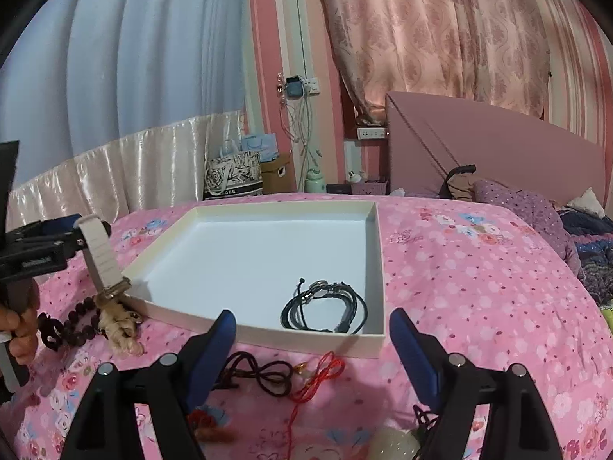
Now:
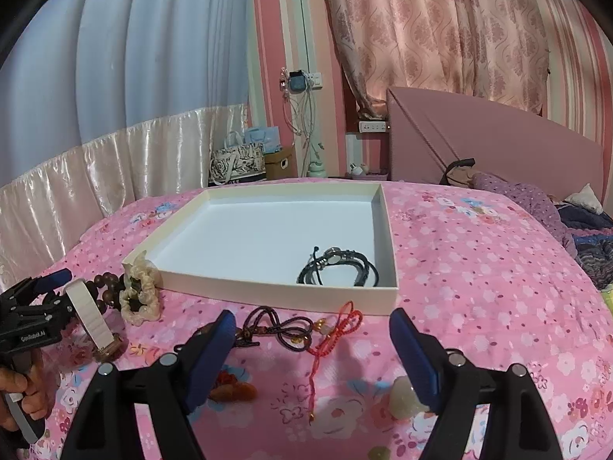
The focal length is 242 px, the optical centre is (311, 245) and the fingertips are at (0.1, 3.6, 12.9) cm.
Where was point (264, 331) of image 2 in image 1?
[243, 374]
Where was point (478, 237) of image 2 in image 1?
[478, 262]
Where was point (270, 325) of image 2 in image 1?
[249, 369]
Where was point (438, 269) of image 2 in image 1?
[433, 304]
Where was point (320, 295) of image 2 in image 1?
[301, 339]
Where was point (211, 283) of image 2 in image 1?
[192, 319]
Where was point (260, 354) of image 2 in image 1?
[239, 396]
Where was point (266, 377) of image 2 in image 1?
[245, 420]
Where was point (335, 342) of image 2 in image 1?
[314, 390]
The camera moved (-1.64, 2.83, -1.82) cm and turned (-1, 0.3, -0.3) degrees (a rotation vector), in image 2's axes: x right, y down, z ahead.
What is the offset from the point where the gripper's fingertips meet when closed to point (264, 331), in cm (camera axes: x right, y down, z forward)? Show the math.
Match in image 1: (243, 374)
Lens distortion: too large to triangulate
Estimated depth ≈ 18.2 cm
Right of the camera ≈ -3.7 cm
Down from the camera ≈ 6.9 cm
Offset = (right, down, depth) - fingertips = (-3.7, 6.9, 18.2) - (0.1, 3.6, 12.9) = (-3.8, 3.3, 5.3) cm
Between the fingers? no
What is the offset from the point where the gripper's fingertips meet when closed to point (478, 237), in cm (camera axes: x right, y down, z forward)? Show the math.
Match in image 1: (478, 262)
Lens distortion: too large to triangulate
Estimated depth ≈ 26.3 cm
Right of the camera ≈ 22.0 cm
Down from the camera ≈ -1.1 cm
Offset = (right, down, depth) - fingertips = (22.0, -1.1, 26.3) - (0.1, 3.6, 12.9) = (21.9, -4.7, 13.4) cm
Between the fingers? no
